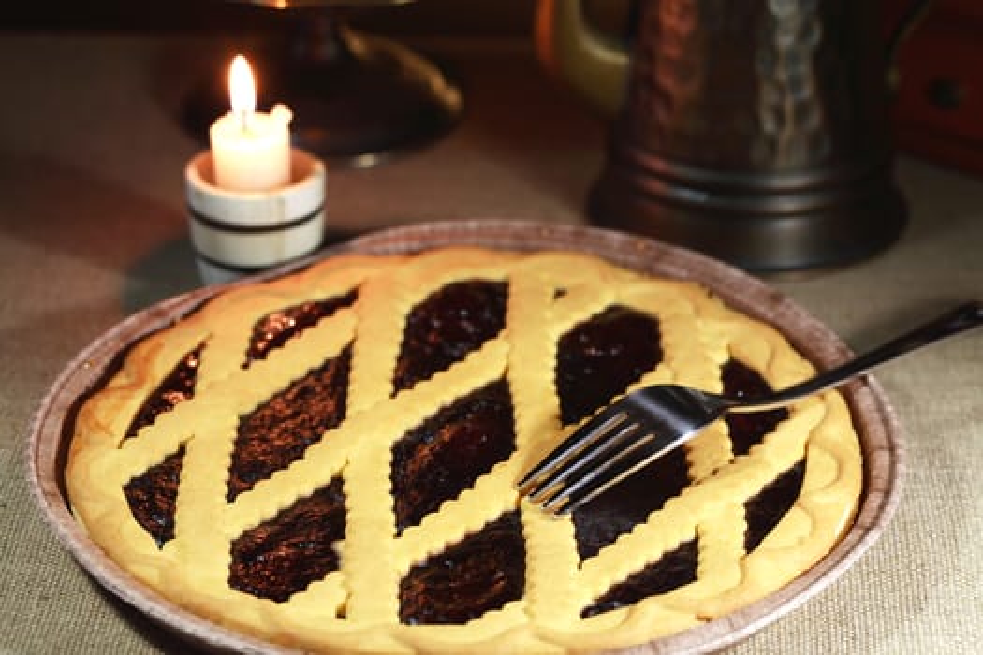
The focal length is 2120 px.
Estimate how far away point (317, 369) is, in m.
0.659
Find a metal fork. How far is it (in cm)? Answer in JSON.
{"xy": [684, 418], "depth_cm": 61.8}
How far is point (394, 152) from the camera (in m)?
0.847
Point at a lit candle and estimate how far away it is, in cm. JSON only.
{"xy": [249, 139], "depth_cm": 69.6}
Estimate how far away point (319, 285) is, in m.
0.695
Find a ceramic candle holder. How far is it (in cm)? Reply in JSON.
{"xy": [253, 219], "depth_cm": 70.2}
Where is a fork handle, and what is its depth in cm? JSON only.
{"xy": [873, 358], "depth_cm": 63.8}
